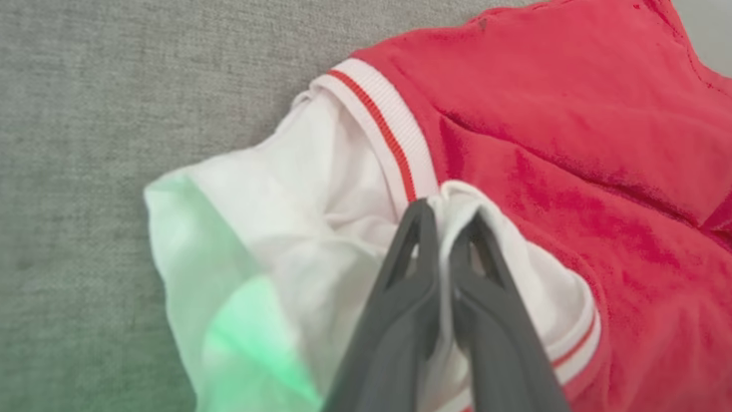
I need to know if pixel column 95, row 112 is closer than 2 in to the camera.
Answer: No.
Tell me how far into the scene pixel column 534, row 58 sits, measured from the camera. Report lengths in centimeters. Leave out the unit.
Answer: 20.1
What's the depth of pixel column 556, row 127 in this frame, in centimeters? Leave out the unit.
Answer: 17.5
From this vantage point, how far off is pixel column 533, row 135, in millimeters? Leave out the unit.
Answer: 171
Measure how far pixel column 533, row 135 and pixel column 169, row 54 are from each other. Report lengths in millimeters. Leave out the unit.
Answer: 118
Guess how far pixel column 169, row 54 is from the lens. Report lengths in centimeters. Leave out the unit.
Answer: 13.1
